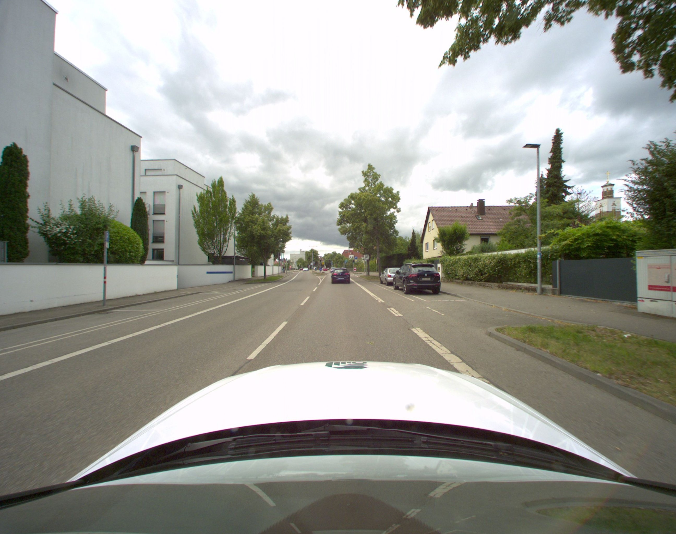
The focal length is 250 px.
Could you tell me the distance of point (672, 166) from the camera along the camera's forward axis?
19.2 ft

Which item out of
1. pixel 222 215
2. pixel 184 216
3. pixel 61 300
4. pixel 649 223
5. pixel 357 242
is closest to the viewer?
pixel 649 223

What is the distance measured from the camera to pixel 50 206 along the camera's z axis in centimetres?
1137

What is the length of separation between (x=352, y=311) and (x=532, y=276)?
8899 mm

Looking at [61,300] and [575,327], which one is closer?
[575,327]

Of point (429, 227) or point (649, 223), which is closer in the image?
point (649, 223)

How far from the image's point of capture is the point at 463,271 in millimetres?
16054

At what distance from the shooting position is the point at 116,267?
475 inches

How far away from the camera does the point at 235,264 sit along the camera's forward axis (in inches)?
1031

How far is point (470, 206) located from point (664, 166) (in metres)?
32.1

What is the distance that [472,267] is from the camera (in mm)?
15196

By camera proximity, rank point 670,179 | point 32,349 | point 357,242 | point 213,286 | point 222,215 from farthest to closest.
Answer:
point 357,242
point 222,215
point 213,286
point 670,179
point 32,349

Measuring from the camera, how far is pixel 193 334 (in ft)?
19.6

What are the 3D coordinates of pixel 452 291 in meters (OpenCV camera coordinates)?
(5.79, 1.37, 13.38)

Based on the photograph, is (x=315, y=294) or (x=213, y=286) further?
(x=213, y=286)

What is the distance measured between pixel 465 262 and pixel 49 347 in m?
17.6

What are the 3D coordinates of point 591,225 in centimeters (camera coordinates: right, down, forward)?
(1113, -178, 1134)

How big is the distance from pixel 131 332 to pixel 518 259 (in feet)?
49.4

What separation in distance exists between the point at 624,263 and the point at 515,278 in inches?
199

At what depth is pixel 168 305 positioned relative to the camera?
1132cm

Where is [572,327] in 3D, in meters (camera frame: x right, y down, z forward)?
(4.91, 1.31, 5.40)

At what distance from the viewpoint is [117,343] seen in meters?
5.32

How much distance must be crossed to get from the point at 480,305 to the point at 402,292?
17.7 feet
